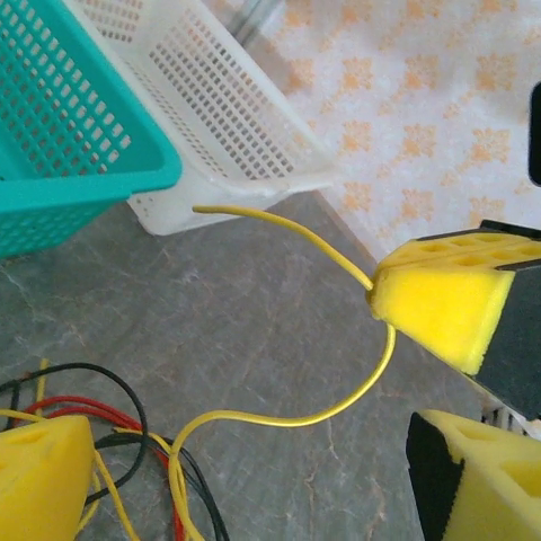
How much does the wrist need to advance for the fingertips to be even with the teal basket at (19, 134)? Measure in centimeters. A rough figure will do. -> Approx. 27 cm.
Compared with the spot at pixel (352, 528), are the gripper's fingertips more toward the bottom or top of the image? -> Top.
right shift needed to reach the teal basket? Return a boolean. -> false
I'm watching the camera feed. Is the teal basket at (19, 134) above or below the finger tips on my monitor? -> Above.
